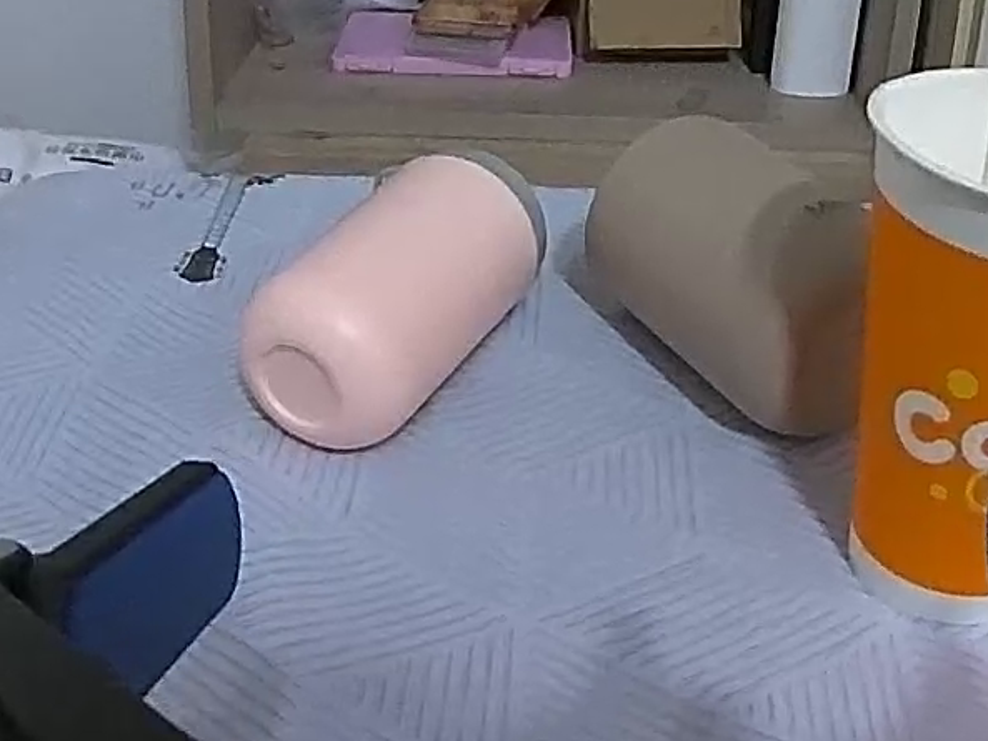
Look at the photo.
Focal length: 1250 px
Input: Compared with the spot now at the image centre, does the tan cup at (728,275) slip out of the picture earlier or later when the camera turns left? Answer in JSON.
Output: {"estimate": "earlier"}
Input: Were this image turned on its side clockwise, would the pink cup at (385,307) be shown above or below the tan cup at (728,275)? Answer in JSON.
Output: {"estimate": "above"}
